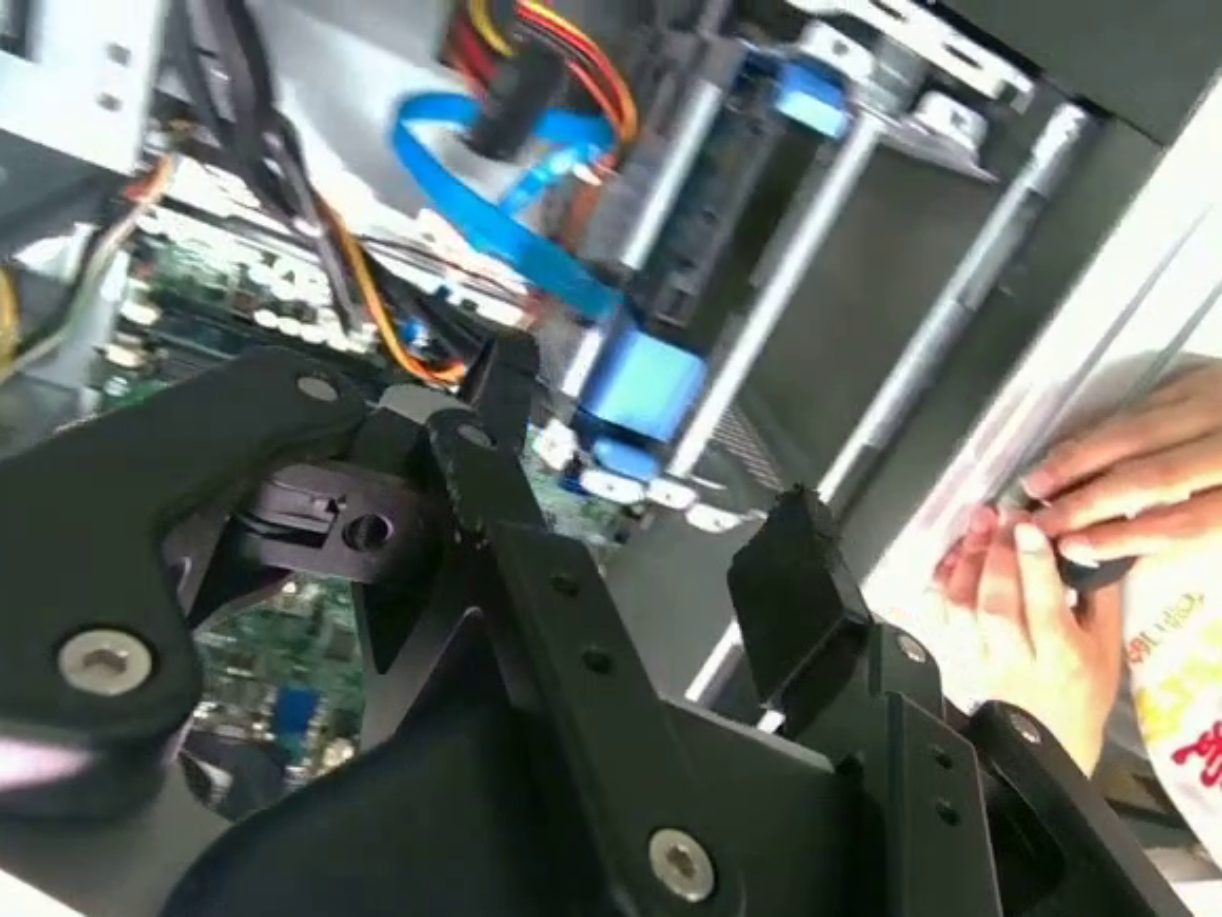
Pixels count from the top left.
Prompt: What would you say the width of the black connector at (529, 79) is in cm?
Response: The black connector at (529, 79): about 1.2 cm.

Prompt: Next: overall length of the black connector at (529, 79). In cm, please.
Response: It's about 2.3 cm long.

